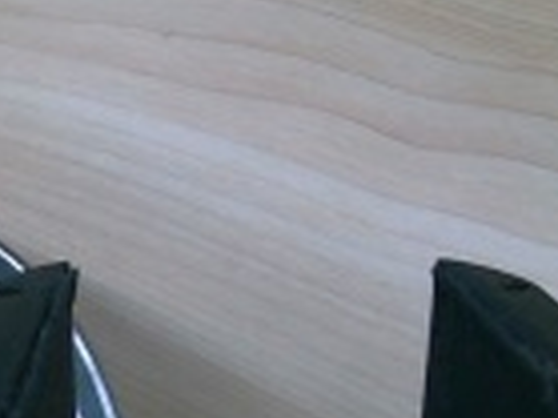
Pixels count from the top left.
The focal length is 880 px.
How far back from the lens is the surface at [371, 363] in cm?
=> 18.9 cm
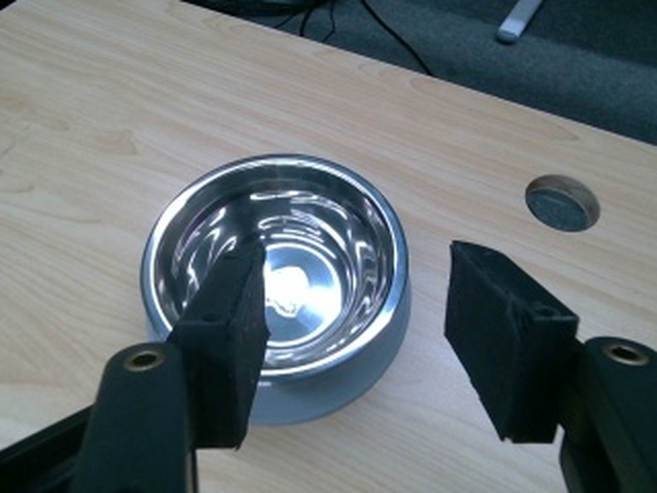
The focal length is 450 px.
How far back from the lens is the steel bowl at [278, 272] in cm?
=> 27.9 cm
